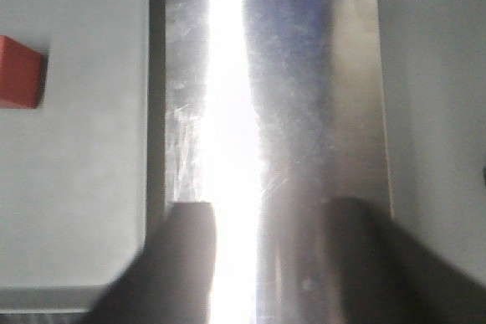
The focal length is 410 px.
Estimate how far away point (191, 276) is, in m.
0.086
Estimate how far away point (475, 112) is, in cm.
103.7
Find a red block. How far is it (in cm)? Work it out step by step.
Location: (19, 61)
Opposite edges: (20, 44), (20, 107)
Span in the image = 107 - 44 = 63 px
Actual span ≈ 3.6 cm
Depth = focal length · actual span / span in the image = 410 · 3.6 / 63 = 23.4 cm
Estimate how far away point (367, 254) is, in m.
0.092
